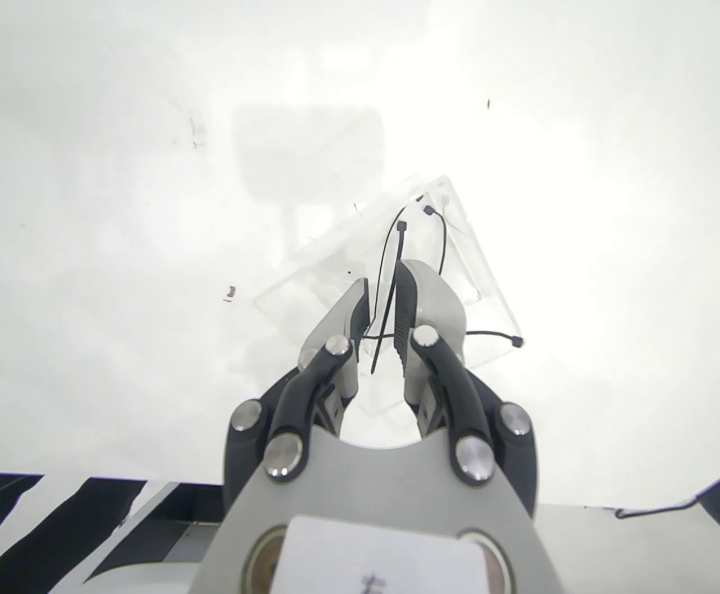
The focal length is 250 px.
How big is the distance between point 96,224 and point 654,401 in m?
0.404

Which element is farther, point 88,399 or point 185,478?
point 185,478

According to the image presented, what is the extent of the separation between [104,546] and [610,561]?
280.4 cm

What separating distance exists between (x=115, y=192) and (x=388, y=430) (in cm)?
23.0

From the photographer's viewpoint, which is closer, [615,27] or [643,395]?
[615,27]

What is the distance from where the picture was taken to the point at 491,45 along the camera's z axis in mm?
107

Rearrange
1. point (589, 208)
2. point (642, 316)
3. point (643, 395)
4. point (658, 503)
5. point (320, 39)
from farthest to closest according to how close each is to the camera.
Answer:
point (658, 503) > point (643, 395) > point (642, 316) > point (589, 208) > point (320, 39)

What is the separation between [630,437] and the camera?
230 millimetres

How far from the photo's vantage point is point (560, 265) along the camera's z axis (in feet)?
0.500

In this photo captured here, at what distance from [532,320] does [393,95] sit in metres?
0.157

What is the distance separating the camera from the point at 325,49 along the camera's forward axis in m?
0.105

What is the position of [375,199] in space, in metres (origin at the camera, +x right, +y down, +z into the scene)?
(-0.003, -0.040, 0.130)

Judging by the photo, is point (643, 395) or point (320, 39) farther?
point (643, 395)

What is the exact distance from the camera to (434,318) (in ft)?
0.311

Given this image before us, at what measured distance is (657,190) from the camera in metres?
0.136

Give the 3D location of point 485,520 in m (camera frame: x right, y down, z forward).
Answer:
(0.020, 0.047, 0.049)

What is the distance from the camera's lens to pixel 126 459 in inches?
7.93

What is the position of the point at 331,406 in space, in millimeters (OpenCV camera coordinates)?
(-16, 40, 78)

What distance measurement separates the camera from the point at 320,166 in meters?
0.122

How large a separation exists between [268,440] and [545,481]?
0.313m

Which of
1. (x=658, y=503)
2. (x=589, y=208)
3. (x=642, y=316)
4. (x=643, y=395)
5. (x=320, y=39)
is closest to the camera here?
(x=320, y=39)

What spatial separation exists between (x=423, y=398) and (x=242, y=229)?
0.395 ft

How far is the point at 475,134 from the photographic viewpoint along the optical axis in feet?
0.394
